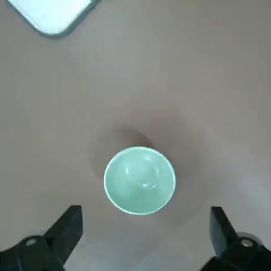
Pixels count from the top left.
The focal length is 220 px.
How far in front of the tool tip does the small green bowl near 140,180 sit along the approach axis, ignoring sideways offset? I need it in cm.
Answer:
25.6 centimetres
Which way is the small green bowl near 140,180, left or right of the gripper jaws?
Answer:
Left
